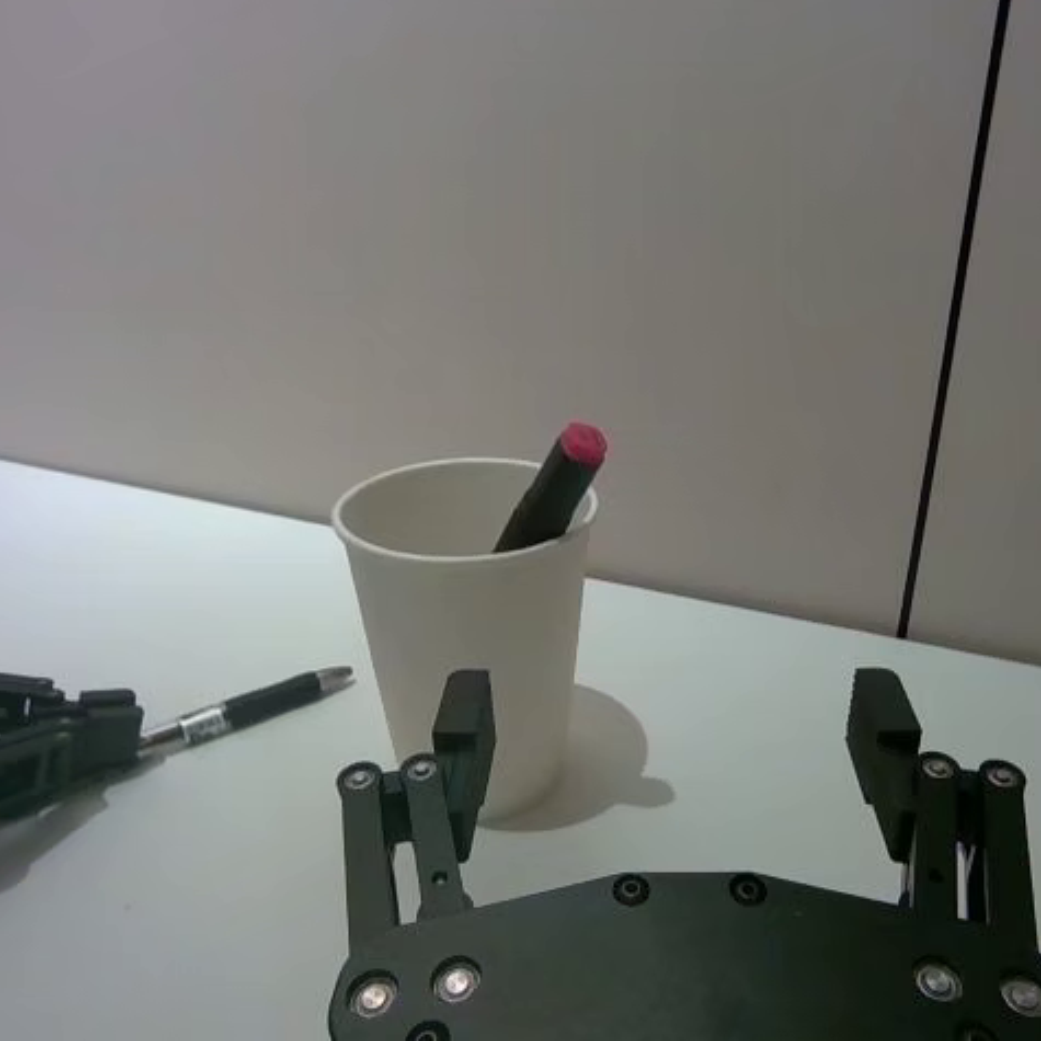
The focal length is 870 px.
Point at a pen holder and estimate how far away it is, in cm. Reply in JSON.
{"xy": [461, 627], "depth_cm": 26.8}
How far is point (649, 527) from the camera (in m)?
0.47
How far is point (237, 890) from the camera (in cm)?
28.1
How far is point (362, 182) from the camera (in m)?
0.45
